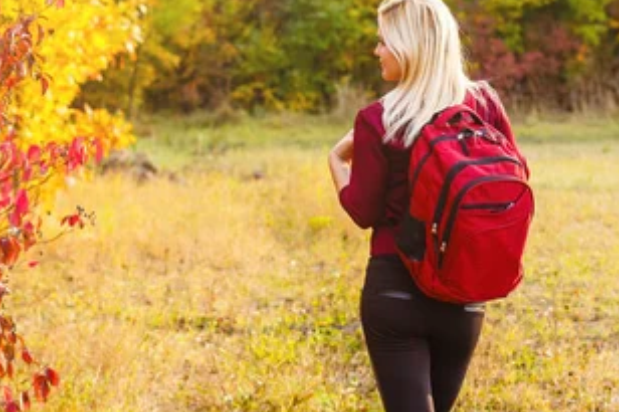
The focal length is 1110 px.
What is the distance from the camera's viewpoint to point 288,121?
1168 inches

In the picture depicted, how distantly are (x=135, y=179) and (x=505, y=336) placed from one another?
8.84 m

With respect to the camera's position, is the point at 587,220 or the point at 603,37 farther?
the point at 603,37

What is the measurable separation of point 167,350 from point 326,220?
191 inches

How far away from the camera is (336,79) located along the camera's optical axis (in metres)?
33.6

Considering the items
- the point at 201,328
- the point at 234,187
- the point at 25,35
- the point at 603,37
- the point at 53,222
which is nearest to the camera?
the point at 25,35

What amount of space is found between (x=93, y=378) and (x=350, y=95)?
2590cm

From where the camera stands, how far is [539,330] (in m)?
7.35

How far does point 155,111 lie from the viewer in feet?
111

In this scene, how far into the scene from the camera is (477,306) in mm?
3696

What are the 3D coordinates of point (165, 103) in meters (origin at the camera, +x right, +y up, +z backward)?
(-4.41, 3.15, -33.97)

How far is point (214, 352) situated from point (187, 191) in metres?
7.19

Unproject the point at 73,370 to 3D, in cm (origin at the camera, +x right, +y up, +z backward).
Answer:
(-126, -88, -585)

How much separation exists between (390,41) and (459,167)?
53cm

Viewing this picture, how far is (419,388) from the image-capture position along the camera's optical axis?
3.69 meters

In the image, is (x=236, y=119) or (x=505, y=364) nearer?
(x=505, y=364)

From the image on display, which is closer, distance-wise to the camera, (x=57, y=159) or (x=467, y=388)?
(x=57, y=159)

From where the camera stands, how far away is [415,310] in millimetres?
3612

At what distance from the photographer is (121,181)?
1412cm

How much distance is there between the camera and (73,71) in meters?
9.03

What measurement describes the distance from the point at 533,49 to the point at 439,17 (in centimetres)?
2792

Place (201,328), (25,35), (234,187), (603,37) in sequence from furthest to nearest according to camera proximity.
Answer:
(603,37) > (234,187) > (201,328) > (25,35)

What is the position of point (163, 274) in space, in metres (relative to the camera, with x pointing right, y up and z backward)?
(-1.24, -0.58, -9.39)
